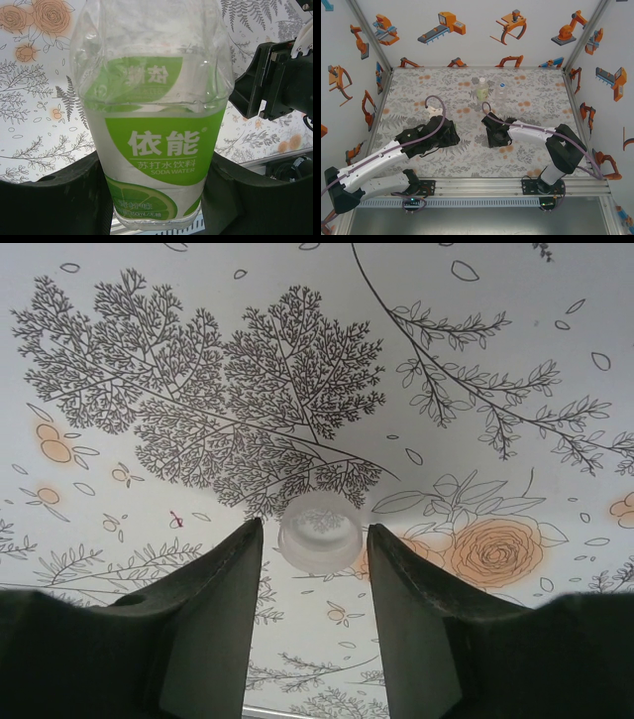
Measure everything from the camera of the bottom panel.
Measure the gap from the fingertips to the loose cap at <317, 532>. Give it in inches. 0.2
